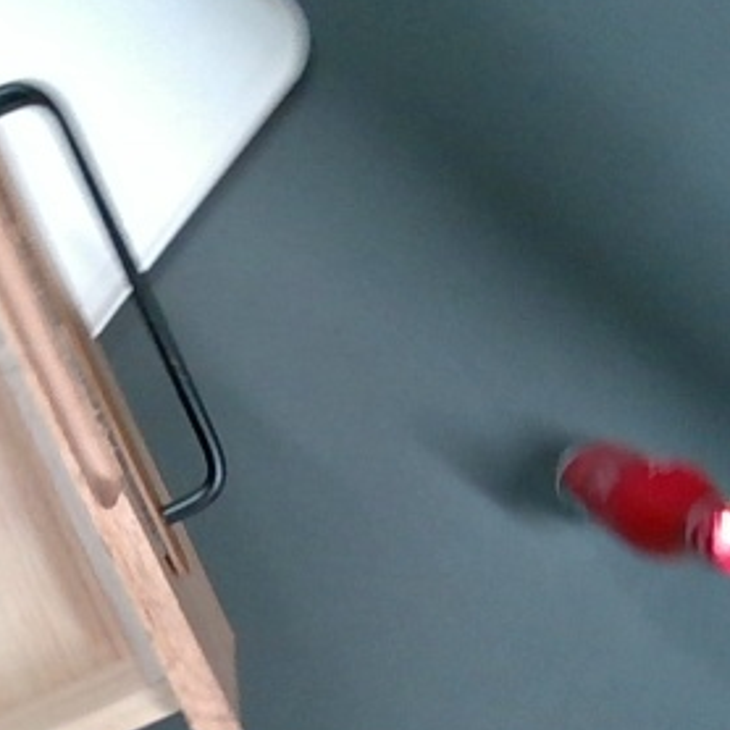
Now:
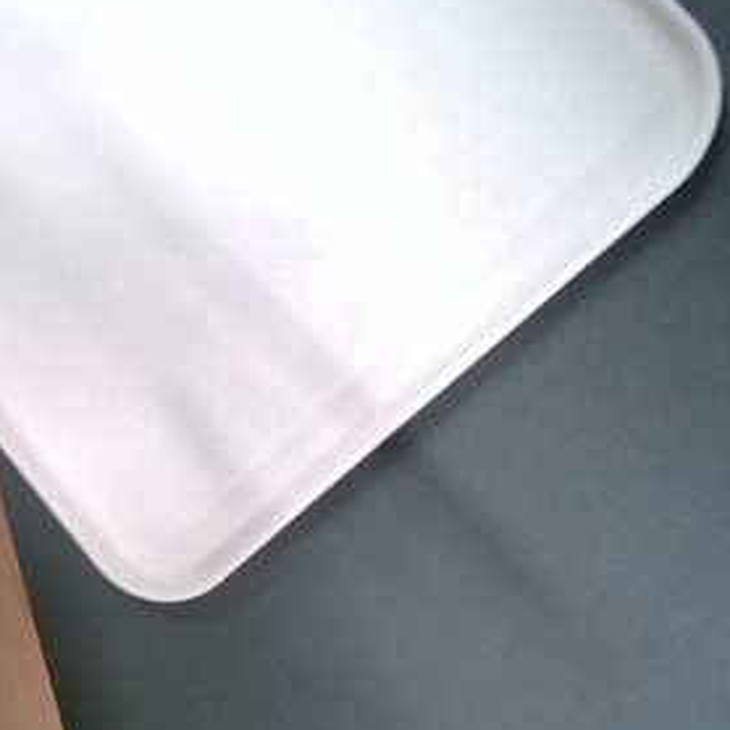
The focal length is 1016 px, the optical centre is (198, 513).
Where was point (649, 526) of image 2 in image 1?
[311, 273]
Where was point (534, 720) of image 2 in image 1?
[274, 398]
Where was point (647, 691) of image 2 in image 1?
[329, 366]
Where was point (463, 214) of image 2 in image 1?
[180, 116]
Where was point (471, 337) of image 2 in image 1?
[197, 184]
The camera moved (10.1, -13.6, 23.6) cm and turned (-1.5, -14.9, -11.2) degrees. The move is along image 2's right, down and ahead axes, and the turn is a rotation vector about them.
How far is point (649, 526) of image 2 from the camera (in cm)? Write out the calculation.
Match in image 1: (311, 273)
Lens distortion: small
Corrected for the turn = (311, 273) rotated by (1.5, 14.9, 11.2) degrees = (646, 282)
Shift in y = 282 - 526 = -244 px
Pixels from centre = 282 - 513 = -231 px
Depth = (focal length * move down - pixels from centre * move ahead) / shift = (1016 * (-13.6) - (-231) * 23.6) / (-244) = (-13817.6 - (-5451.6)) / (-244) = -8366 / (-244) = 34.3 cm
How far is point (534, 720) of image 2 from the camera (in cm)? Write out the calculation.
Match in image 1: (274, 398)
Lens distortion: small
Corrected for the turn = (274, 398) rotated by (1.5, 14.9, 11.2) degrees = (576, 408)
Shift in y = 408 - 720 = -312 px
Pixels from centre = 408 - 513 = -105 px
Depth = (focal length * move down - pixels from centre * move ahead) / shift = (1016 * (-13.6) - (-105) * 23.6) / (-312) = (-13817.6 - (-2478)) / (-312) = -11339.6 / (-312) = 36.3 cm
